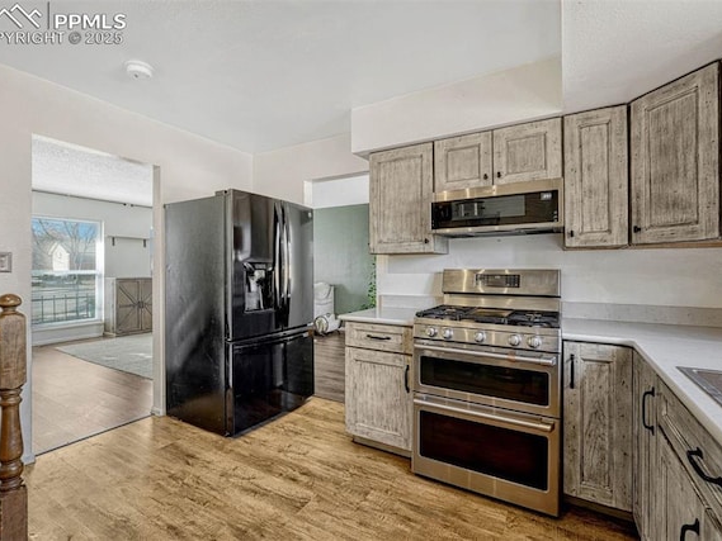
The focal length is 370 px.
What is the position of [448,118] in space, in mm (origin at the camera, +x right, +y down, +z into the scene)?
(603, -1043, 2484)

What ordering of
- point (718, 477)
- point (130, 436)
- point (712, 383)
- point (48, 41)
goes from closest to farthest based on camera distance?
point (718, 477) < point (712, 383) < point (48, 41) < point (130, 436)

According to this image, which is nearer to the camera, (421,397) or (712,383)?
(712,383)

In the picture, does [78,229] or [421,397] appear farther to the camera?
[78,229]

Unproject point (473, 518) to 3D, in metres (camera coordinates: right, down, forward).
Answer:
(0.58, 1.27, 1.85)

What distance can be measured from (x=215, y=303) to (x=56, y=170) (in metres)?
3.81

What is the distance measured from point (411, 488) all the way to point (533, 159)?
2.12 m

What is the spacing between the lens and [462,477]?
2069 mm

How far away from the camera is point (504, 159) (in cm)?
233

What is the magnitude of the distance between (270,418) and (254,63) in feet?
8.74

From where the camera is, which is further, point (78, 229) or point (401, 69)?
point (78, 229)

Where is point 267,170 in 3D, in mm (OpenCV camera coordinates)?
(-1008, -1084, 3992)

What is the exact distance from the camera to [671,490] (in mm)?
1180

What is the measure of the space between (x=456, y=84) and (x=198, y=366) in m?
2.84

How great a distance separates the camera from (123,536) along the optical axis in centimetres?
179

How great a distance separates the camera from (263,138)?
3599mm

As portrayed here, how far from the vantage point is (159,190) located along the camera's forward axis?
3.26 m

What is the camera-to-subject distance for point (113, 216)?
23.2 feet

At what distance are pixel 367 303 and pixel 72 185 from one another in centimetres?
520

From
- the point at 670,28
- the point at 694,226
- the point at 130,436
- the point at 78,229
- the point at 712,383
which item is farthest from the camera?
the point at 78,229

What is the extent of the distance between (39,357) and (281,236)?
460 centimetres

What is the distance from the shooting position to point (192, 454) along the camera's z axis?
2555 millimetres

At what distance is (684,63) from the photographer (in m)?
1.64
